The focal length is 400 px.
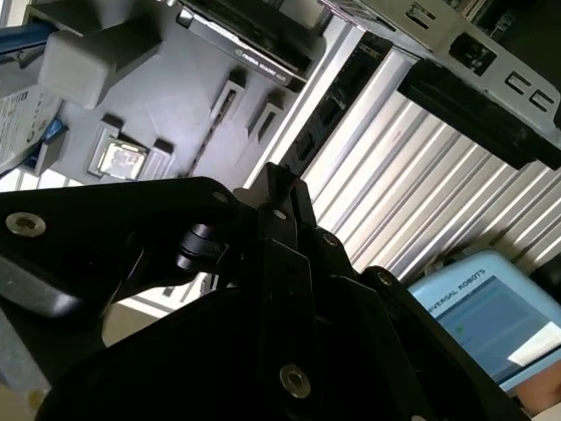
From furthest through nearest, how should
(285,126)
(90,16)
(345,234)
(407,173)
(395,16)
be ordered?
(345,234) → (407,173) → (285,126) → (90,16) → (395,16)

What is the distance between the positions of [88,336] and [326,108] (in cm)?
11.4

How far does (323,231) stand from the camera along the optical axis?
126mm

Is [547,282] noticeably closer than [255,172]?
No

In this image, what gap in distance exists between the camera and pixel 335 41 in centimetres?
31.6

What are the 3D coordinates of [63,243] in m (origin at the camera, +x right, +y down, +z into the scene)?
(-0.040, 0.006, 0.071)

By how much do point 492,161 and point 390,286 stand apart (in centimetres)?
31.8

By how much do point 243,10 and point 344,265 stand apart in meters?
0.250

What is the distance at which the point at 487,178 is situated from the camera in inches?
15.28

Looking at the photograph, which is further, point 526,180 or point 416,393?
point 526,180

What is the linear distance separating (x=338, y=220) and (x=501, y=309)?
207mm

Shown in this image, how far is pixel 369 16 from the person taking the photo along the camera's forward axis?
0.178m

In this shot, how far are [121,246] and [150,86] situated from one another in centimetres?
27.6

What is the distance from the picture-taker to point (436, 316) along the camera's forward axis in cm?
43.1

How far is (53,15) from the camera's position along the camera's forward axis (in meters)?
0.261

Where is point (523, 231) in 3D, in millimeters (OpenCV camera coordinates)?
(254, 22, 424)

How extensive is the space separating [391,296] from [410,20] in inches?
4.29

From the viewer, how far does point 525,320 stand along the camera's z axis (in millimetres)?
451

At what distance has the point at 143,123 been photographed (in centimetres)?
33.5

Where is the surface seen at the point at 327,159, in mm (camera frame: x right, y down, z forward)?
(43, -47, 369)

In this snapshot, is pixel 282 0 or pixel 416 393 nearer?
pixel 416 393

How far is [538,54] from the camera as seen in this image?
27.4 cm

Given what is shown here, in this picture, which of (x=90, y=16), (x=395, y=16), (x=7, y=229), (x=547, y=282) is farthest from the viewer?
(x=547, y=282)
